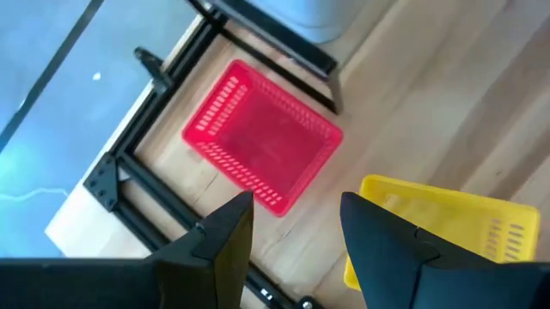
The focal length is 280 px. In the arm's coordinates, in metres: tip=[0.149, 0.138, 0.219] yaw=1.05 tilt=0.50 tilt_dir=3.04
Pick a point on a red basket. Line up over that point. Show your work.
Red basket: at (260, 136)
Spot straight below the gripper: (329, 192)
Error right in the image: about -0.085 m
Error up in the image: about 0.072 m
Image right, in the arm's axes = (cos(yaw), sin(yaw)) = (cos(1.05), sin(1.05)) = (0.498, 0.867)
Image up, in the arm's axes = (-sin(yaw), cos(yaw)) = (-0.867, 0.498)
Move = error right * image right + error up * image up = -0.085 * (0.498, 0.867) + 0.072 * (-0.867, 0.498) = (-0.105, -0.038) m
Goal = tip + move = (0.149, 0.138) + (-0.105, -0.038) = (0.044, 0.100) m
Distance to move = sqrt((-0.105)^2 + (-0.038)^2) = 0.112 m
Already lined up (within 0.02 m)? 0.112 >= 0.02, so no
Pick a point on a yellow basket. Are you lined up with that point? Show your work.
Yellow basket: at (490, 226)
Spot straight below the gripper: (329, 192)
Error right in the image: about 0.169 m
Error up in the image: about -0.037 m
Image right, in the arm's axes = (cos(yaw), sin(yaw)) = (cos(1.05), sin(1.05)) = (0.498, 0.867)
Image up, in the arm's axes = (-sin(yaw), cos(yaw)) = (-0.867, 0.498)
Move = error right * image right + error up * image up = 0.169 * (0.498, 0.867) + (-0.037) * (-0.867, 0.498) = (0.116, 0.128) m
Goal = tip + move = (0.149, 0.138) + (0.116, 0.128) = (0.265, 0.266) m
Distance to move = sqrt(0.116^2 + 0.128^2) = 0.173 m
Lined up (within 0.02 m)? 0.173 >= 0.02, so no
